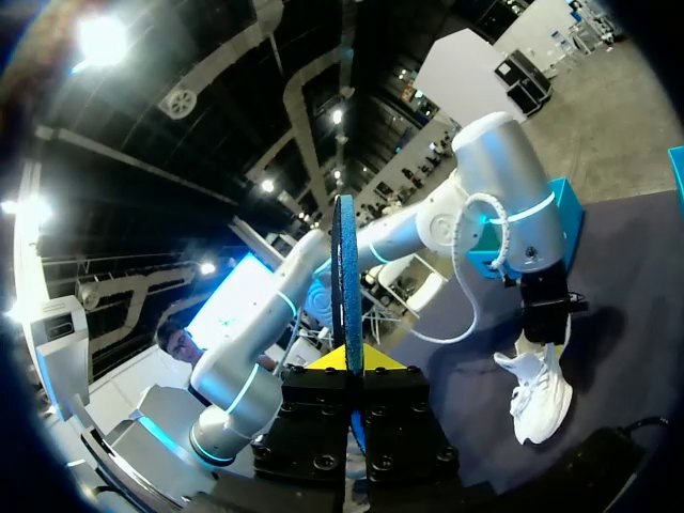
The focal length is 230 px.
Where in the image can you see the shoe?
[540,397]

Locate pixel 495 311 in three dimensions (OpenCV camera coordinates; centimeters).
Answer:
(43.0, 15.2, 59.5)

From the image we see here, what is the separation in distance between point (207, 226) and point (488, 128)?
6.657 meters

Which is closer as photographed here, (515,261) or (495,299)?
(515,261)

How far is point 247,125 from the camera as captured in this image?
398.4 cm

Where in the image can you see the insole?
(347,278)

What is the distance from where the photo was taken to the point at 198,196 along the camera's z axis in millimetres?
4316

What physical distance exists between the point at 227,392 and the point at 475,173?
48.9cm

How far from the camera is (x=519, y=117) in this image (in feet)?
10.993

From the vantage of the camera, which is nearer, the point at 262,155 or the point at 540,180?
the point at 540,180

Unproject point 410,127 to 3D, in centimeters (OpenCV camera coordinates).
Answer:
(176.1, -442.2, 627.4)

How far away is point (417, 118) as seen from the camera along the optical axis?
596.2 centimetres

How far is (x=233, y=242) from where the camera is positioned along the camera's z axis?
6.198m

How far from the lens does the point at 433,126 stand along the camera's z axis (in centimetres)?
591.9

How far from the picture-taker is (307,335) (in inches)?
166.53

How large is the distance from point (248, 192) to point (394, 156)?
4714 mm

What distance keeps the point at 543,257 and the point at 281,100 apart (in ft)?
19.245

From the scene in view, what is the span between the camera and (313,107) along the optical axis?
16.605 ft

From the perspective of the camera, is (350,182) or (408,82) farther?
(350,182)
